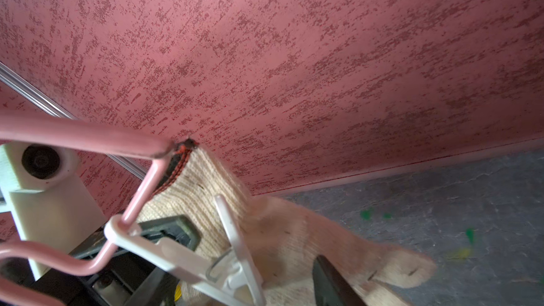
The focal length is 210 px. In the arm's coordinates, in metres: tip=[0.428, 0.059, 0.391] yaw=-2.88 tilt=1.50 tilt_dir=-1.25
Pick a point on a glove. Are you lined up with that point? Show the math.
Glove: pixel (289, 234)
Going straight down, the gripper lands at: (244, 269)
Error right in the image ≈ 0.018 m
Error up in the image ≈ 0.017 m
Image right, in the arm's axes = (cos(yaw), sin(yaw)) = (cos(-2.88), sin(-2.88)) = (-0.966, -0.259)
Image up, in the arm's axes = (-sin(yaw), cos(yaw)) = (0.259, -0.966)
Move = error right · image right + error up · image up = 0.018 · (-0.966, -0.259) + 0.017 · (0.259, -0.966) = (-0.013, -0.021) m
New position = tip + move = (0.428, 0.059) + (-0.013, -0.021) = (0.415, 0.038) m
Distance to move = √((-0.013)² + (-0.021)²) = 0.025 m
Lined up (within 0.02 m)? 0.025 ≥ 0.02, so no
